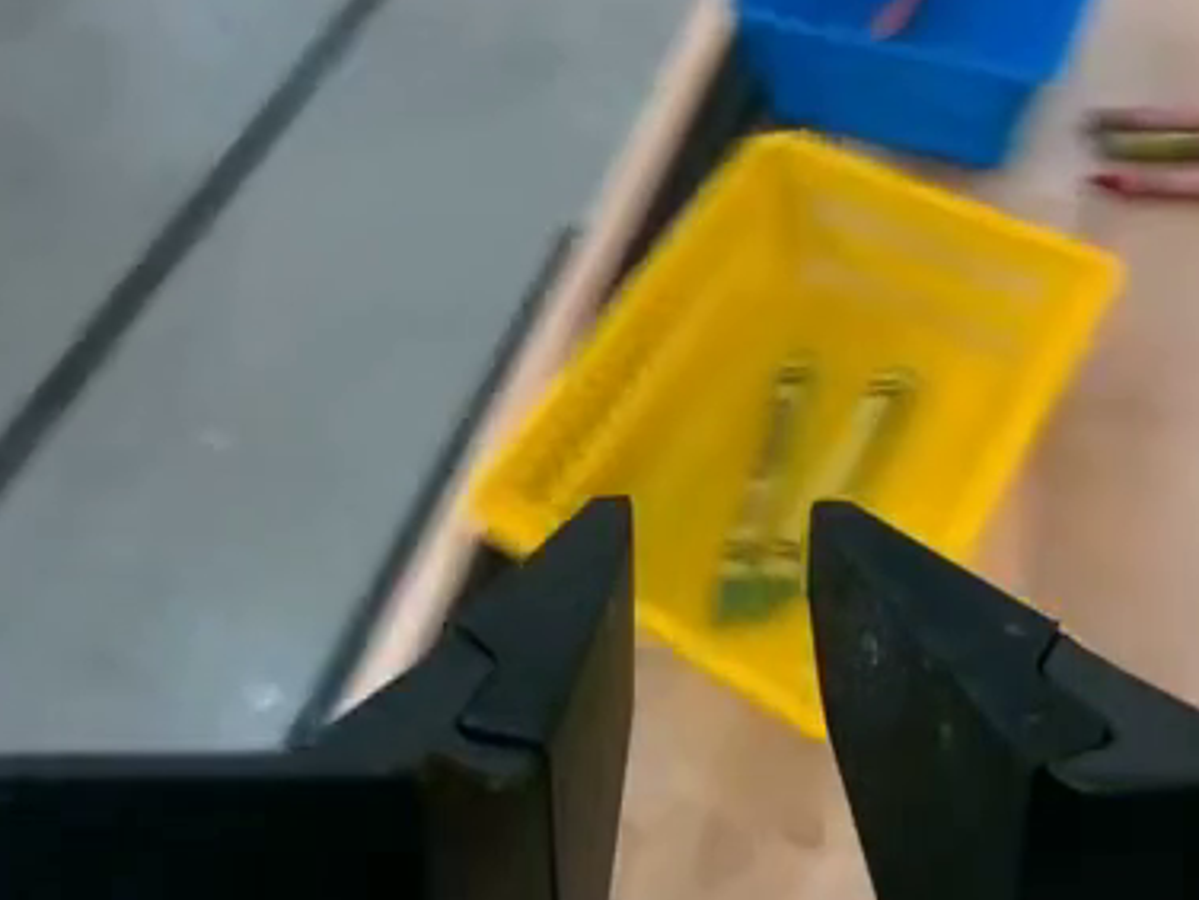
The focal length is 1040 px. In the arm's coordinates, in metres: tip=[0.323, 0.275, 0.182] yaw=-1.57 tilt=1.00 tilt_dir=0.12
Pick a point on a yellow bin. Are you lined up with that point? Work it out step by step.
Yellow bin: at (623, 339)
Spot straight below the gripper: (806, 877)
Error right in the picture ≈ -0.036 m
Error up in the picture ≈ 0.129 m
Picture right, in the arm's axes = (cos(yaw), sin(yaw)) = (cos(-1.57), sin(-1.57)) = (0.001, -1.000)
Picture up, in the arm's axes = (-sin(yaw), cos(yaw)) = (1.000, 0.001)
Move = error right × picture right + error up × picture up = -0.036 × (0.001, -1.000) + 0.129 × (1.000, 0.001) = (0.129, 0.036) m
New position = tip + move = (0.323, 0.275) + (0.129, 0.036) = (0.452, 0.311) m
Distance to move = √(0.129² + 0.036²) = 0.134 m
Lined up (within 0.02 m)? 0.134 ≥ 0.02, so no
